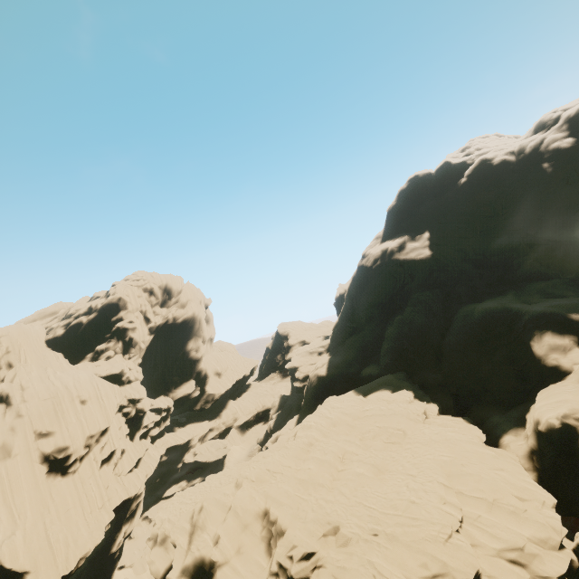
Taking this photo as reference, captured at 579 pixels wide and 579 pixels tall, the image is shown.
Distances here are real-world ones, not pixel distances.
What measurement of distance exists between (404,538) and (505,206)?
146ft

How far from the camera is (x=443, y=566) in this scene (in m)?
16.0

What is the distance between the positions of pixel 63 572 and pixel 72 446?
43.8 ft

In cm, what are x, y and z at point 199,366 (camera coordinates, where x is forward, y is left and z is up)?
(7694, 2392, -2056)

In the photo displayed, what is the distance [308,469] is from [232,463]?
4734cm

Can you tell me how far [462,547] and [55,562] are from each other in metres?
36.7

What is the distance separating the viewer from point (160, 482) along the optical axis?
6156cm

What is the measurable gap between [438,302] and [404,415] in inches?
746

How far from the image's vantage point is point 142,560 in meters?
46.7

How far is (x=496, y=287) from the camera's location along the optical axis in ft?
129

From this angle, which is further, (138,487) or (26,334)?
(26,334)

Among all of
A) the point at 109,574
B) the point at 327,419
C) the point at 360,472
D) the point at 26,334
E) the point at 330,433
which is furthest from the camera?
the point at 26,334

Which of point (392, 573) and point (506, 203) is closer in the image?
point (392, 573)

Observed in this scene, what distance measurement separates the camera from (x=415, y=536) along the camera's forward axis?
17625mm

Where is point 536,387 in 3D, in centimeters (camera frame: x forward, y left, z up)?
(2784, -2371, -944)

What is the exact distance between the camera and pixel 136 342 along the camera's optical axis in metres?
59.1

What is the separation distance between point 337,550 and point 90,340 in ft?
183

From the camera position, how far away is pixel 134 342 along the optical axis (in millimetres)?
58500

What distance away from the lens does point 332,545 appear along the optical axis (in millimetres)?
19641

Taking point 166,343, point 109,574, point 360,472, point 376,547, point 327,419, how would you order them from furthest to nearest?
point 166,343
point 109,574
point 327,419
point 360,472
point 376,547

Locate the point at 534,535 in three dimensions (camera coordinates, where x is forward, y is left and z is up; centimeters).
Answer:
(1650, -1395, -1400)

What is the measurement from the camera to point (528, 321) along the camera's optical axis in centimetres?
3064

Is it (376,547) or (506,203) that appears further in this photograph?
(506,203)
